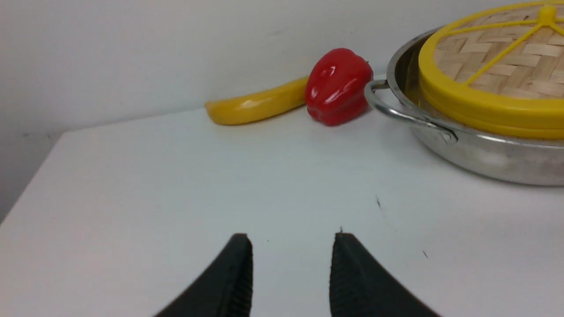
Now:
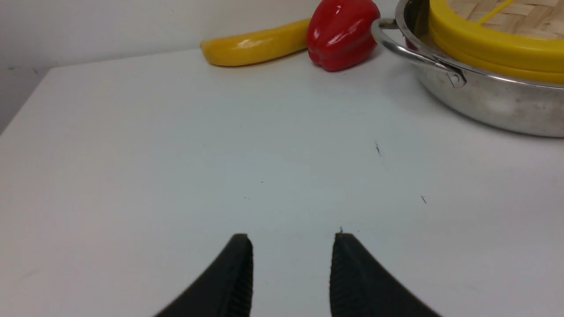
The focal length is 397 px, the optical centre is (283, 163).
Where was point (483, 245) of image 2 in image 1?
[486, 302]
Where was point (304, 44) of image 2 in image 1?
[302, 101]
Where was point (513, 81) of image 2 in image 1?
[502, 140]
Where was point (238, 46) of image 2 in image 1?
[241, 106]
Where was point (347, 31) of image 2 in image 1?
[342, 90]
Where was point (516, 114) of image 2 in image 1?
[509, 168]
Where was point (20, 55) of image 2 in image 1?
[34, 122]
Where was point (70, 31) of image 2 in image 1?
[82, 98]
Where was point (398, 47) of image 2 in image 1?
[390, 110]
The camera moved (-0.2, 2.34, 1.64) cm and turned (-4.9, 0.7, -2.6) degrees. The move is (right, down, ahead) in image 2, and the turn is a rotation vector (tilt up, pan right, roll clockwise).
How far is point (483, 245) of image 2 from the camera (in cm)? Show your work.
Match in image 1: (486, 302)
Lens distortion: small
Without the rotation = (486, 302) rotated by (4.9, -0.7, 2.6) degrees = (469, 273)
Parallax in y = 273 - 245 = 28 px
Pixels from centre = 273 - 163 = 110 px
Depth = (focal length * move down - pixels from centre * move ahead) / parallax = (397 * 2.34 - 110 * 1.64) / 28 = (928.98 - 180.4) / 28 = 748.58 / 28 = 26.7 cm
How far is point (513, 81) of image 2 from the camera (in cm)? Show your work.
Match in image 1: (502, 140)
Lens distortion: small
Without the rotation = (502, 140) rotated by (4.9, -0.7, 2.6) degrees = (499, 116)
Parallax in y = 116 - 81 = 35 px
Pixels from centre = 116 - 163 = -47 px
Depth = (focal length * move down - pixels from centre * move ahead) / parallax = (397 * 2.34 - (-47) * 1.64) / 35 = (928.98 - (-77.08)) / 35 = 1006.06 / 35 = 28.7 cm
